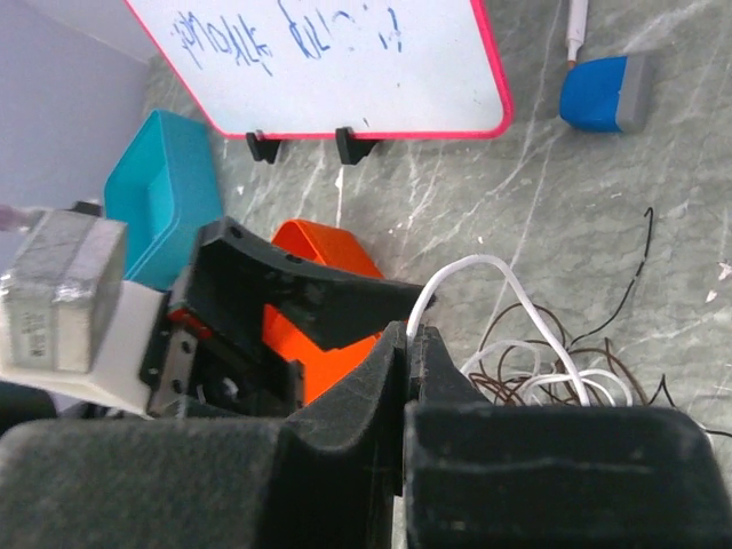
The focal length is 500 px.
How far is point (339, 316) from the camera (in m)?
0.278
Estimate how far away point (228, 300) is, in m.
0.233
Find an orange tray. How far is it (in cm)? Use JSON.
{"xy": [324, 245], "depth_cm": 41.2}
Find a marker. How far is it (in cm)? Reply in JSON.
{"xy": [577, 40], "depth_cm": 34.0}
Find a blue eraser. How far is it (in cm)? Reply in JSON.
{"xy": [606, 90], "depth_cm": 30.7}
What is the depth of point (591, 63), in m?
0.316
